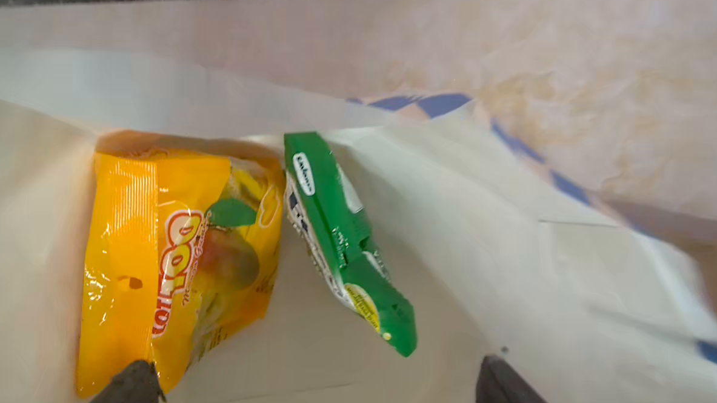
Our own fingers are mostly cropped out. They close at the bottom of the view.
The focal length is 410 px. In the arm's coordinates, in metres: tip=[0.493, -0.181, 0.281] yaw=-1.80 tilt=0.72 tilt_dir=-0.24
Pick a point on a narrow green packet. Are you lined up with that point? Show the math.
Narrow green packet: pixel (346, 248)
Going straight down, the gripper lands at: (303, 300)
Error right in the image ≈ 0.023 m
Error up in the image ≈ 0.035 m
Image right, in the arm's axes = (cos(yaw), sin(yaw)) = (cos(-1.80), sin(-1.80)) = (-0.227, -0.974)
Image up, in the arm's axes = (-sin(yaw), cos(yaw)) = (0.974, -0.227)
Move = error right · image right + error up · image up = 0.023 · (-0.227, -0.974) + 0.035 · (0.974, -0.227) = (0.029, -0.030) m
New position = tip + move = (0.493, -0.181) + (0.029, -0.030) = (0.522, -0.211) m
Distance to move = √(0.029² + (-0.030)²) = 0.042 m
Lined up (within 0.02 m)? 0.042 ≥ 0.02, so no
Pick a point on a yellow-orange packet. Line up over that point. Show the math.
Yellow-orange packet: pixel (164, 260)
Going straight down, the gripper lands at: (303, 300)
Error right in the image ≈ -0.075 m
Error up in the image ≈ 0.030 m
Image right, in the arm's axes = (cos(yaw), sin(yaw)) = (cos(-1.80), sin(-1.80)) = (-0.227, -0.974)
Image up, in the arm's axes = (-sin(yaw), cos(yaw)) = (0.974, -0.227)
Move = error right · image right + error up · image up = -0.075 · (-0.227, -0.974) + 0.030 · (0.974, -0.227) = (0.046, 0.066) m
New position = tip + move = (0.493, -0.181) + (0.046, 0.066) = (0.539, -0.115) m
Distance to move = √(0.046² + 0.066²) = 0.080 m
Already lined up (within 0.02 m)? 0.080 ≥ 0.02, so no
